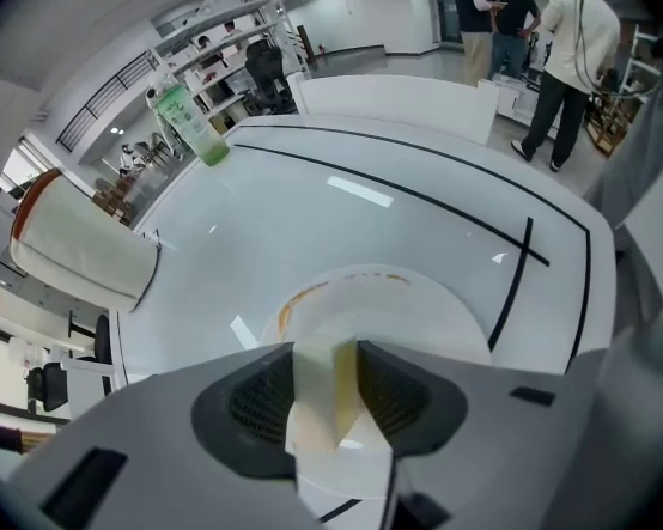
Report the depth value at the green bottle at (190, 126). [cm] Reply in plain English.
The green bottle at (190, 126) is at a depth of 22 cm.
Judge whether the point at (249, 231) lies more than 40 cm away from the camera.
No
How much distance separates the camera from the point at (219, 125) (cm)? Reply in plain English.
Seen from the camera, the point at (219, 125) lies at a depth of 197 cm.
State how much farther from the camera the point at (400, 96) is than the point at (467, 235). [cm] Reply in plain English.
Depth-wise, the point at (400, 96) exceeds the point at (467, 235) by 7 cm.
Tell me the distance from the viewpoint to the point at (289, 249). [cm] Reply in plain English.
Along the camera's viewing axis, the point at (289, 249) is 17 cm out.
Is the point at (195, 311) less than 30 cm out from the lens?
Yes
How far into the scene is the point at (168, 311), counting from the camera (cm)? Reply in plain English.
Relative to the camera, the point at (168, 311) sits at a depth of 18 cm.
